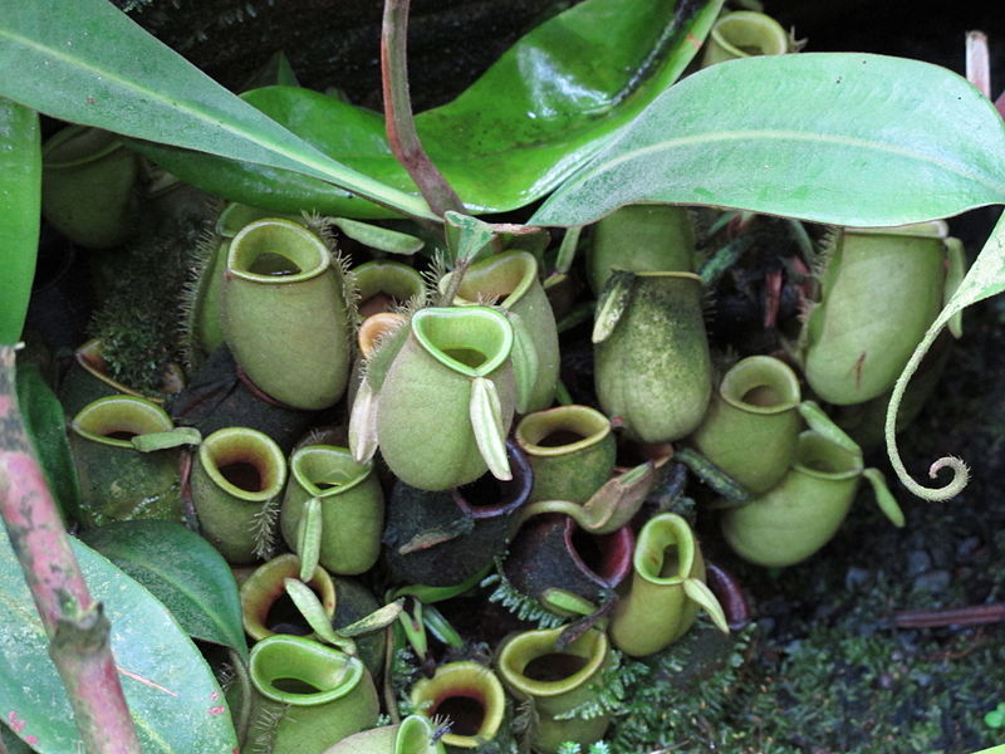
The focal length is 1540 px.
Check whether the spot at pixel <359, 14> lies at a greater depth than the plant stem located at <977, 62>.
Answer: yep
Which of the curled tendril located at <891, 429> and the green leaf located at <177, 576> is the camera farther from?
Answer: the green leaf
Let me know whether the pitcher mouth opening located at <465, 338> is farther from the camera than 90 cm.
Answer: nope
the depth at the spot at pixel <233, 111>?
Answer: 62.3 cm
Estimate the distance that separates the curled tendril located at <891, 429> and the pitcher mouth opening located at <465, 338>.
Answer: 15.6 cm
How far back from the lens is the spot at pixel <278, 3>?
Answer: 70.3 cm
